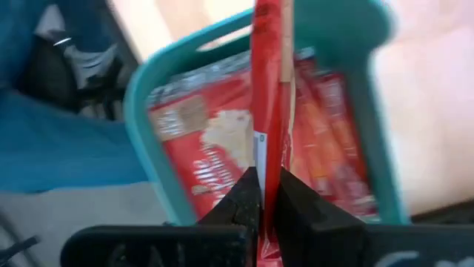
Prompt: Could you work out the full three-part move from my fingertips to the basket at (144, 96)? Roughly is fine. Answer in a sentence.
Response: Go 8 cm to the left, 2 cm up and 9 cm forward.

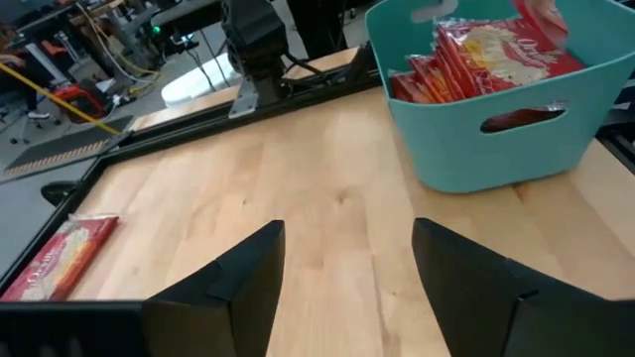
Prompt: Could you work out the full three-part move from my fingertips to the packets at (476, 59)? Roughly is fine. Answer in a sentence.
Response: Go 13 cm to the right, 6 cm up and 22 cm forward.

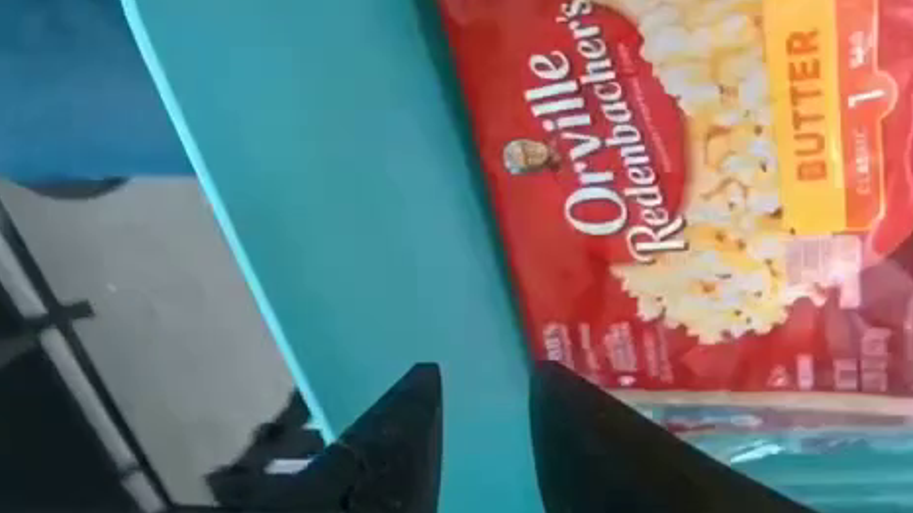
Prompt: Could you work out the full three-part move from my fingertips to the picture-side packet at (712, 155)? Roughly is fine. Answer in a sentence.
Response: Go 5 cm to the right, 3 cm up and 4 cm forward.

